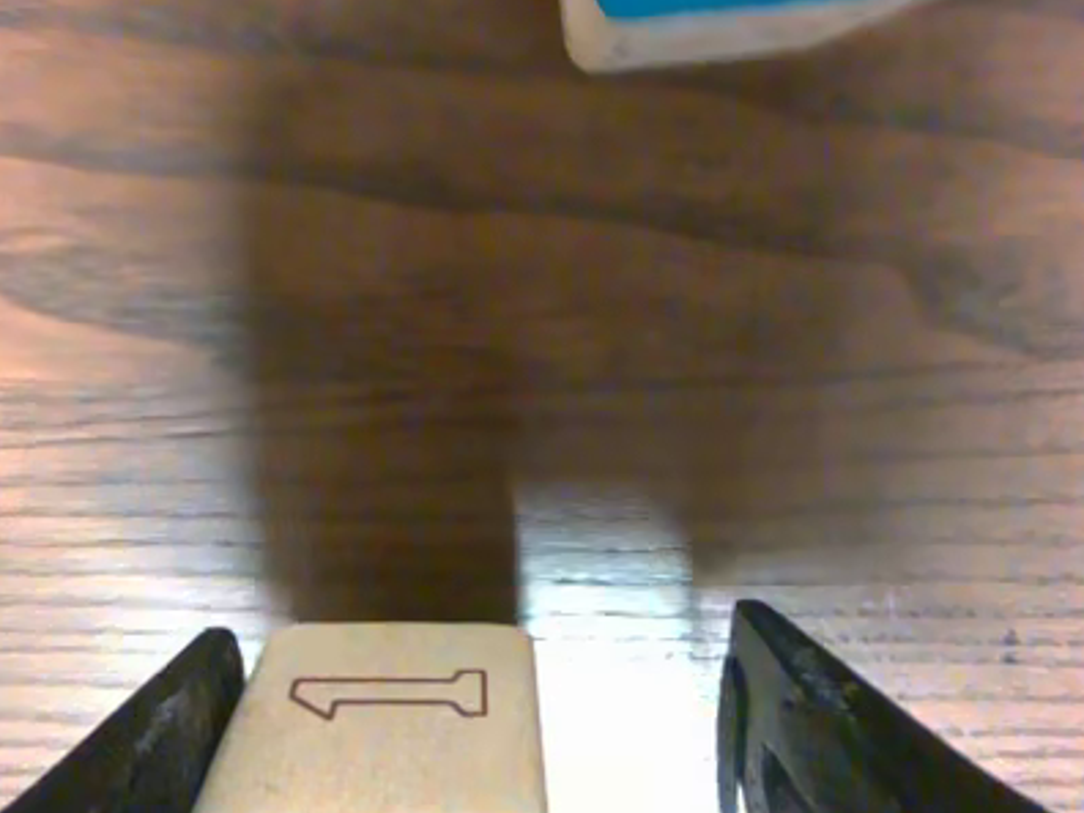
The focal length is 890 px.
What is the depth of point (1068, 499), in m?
0.10
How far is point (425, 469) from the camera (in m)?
0.11
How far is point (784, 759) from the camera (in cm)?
8.0
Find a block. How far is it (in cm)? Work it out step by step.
Location: (379, 773)
Opposite edges: (220, 747), (540, 747)
Span in the image = 540 - 220 = 320 px
True span ≈ 2.8 cm
Distance = focal length * true span / span in the image = 890 * 2.8 / 320 = 7.8 cm
